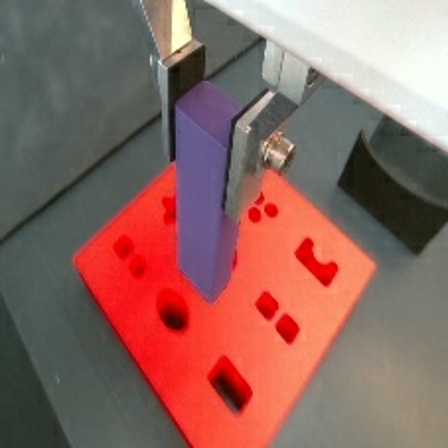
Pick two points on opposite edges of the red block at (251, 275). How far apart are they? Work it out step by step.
Real size ≈ 22.7 cm
Edge pixels: (148, 379), (317, 210)
Size in the image = √((317 − 148)² + (379 − 210)²) = 239 px
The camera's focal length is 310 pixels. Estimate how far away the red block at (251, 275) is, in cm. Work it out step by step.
Depth = focal length × real size ÷ size in the image = 310 × 22.7 ÷ 239 = 29.4 cm
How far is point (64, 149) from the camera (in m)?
0.420
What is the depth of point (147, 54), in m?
0.463
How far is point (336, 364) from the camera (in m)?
0.326
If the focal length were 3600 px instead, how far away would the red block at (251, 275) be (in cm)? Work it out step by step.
Depth = focal length × real size ÷ size in the image = 3600 × 22.7 ÷ 239 = 341.9 cm
